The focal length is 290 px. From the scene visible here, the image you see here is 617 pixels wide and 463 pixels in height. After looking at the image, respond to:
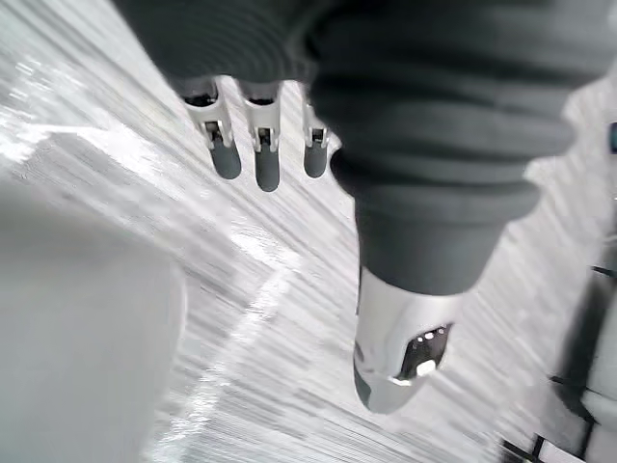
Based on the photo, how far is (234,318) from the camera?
21.97 inches

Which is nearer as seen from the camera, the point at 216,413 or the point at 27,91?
the point at 27,91

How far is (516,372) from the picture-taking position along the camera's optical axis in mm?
1056

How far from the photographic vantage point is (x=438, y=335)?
0.084 m

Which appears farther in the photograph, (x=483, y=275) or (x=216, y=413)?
(x=483, y=275)

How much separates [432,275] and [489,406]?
1.215 meters

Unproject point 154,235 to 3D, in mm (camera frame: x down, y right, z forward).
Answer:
(-5, -260, 471)

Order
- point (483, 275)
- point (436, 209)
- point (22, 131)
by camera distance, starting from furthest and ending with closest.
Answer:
point (483, 275) → point (22, 131) → point (436, 209)

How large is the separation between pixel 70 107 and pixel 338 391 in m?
0.737

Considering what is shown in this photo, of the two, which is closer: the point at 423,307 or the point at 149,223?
the point at 423,307

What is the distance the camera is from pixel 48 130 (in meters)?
0.405

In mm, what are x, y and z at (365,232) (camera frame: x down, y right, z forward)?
(-2, 14, 78)

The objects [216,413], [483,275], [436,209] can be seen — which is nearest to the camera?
[436,209]

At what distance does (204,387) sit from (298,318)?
0.215 meters

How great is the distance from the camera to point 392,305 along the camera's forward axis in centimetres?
7.8

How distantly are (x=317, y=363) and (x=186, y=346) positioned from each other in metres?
0.290

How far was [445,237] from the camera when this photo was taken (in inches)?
2.56

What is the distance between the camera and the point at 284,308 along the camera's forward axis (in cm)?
61.1

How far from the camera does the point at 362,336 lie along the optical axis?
9.0cm

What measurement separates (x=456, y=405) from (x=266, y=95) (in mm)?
1077

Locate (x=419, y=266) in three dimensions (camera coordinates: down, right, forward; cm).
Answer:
(0.7, 2.5, 7.0)

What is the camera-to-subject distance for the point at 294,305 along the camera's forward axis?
621 millimetres

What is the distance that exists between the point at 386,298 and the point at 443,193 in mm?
32
